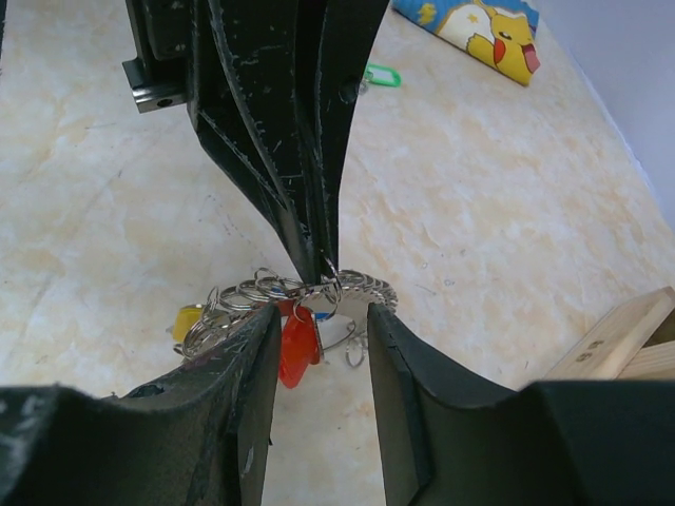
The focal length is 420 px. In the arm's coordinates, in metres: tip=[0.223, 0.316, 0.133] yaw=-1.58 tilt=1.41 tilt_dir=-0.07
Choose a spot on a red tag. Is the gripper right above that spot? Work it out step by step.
Red tag: pixel (299, 336)
Spot straight below the gripper: (305, 332)
Error right in the picture ≈ -0.001 m
Error up in the picture ≈ -0.001 m
Picture right, in the arm's axes = (cos(yaw), sin(yaw)) = (cos(-1.58), sin(-1.58)) = (-0.009, -1.000)
Picture up, in the arm's axes = (-sin(yaw), cos(yaw)) = (1.000, -0.009)
Move = error right · picture right + error up · picture up = -0.001 · (-0.009, -1.000) + (-0.001) · (1.000, -0.009) = (-0.001, 0.001) m
Target = tip + move = (0.223, 0.316) + (-0.001, 0.001) = (0.222, 0.317) m
Length of the move = √((-0.001)² + 0.001²) = 0.001 m
Lined up (within 0.02 m)? 0.001 < 0.02, so yes
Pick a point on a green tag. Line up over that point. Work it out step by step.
Green tag: pixel (383, 76)
Spot straight below the gripper: (305, 332)
Error right in the picture ≈ 0.102 m
Error up in the picture ≈ 0.317 m
Picture right, in the arm's axes = (cos(yaw), sin(yaw)) = (cos(-1.58), sin(-1.58)) = (-0.009, -1.000)
Picture up, in the arm's axes = (-sin(yaw), cos(yaw)) = (1.000, -0.009)
Move = error right · picture right + error up · picture up = 0.102 · (-0.009, -1.000) + 0.317 · (1.000, -0.009) = (0.316, -0.105) m
Target = tip + move = (0.223, 0.316) + (0.316, -0.105) = (0.539, 0.211) m
Length of the move = √(0.316² + (-0.105)²) = 0.333 m
Lined up before moving (within 0.02 m)? 0.333 ≥ 0.02, so no
